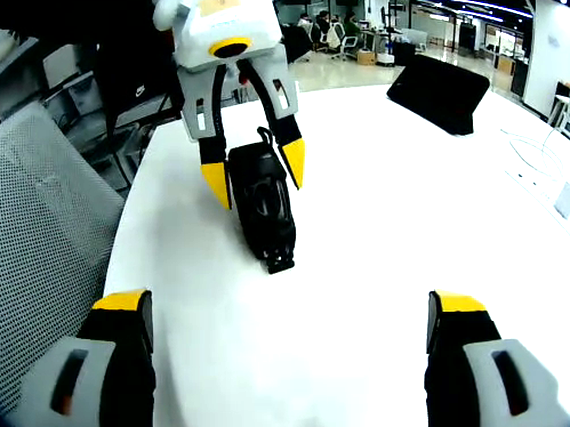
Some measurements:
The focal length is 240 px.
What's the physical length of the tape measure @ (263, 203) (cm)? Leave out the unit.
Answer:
11.0
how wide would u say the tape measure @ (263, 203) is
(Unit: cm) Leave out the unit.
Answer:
4.2
